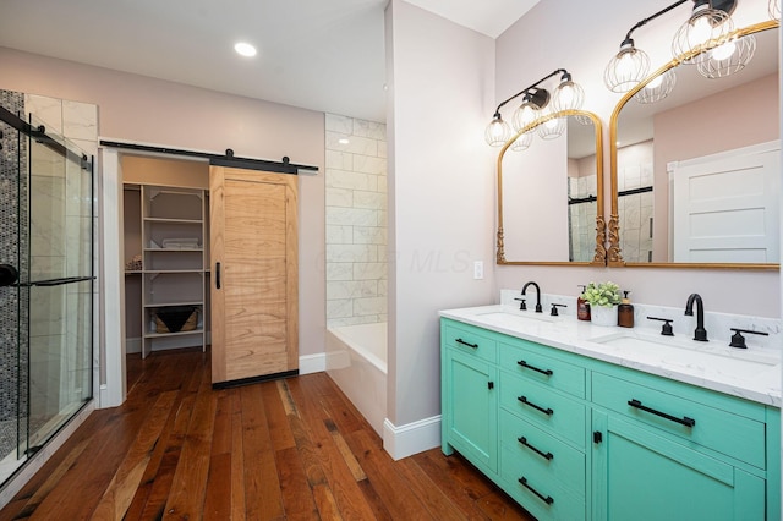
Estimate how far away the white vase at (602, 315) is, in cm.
147.4
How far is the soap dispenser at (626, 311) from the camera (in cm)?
143.8
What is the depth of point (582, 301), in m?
1.612
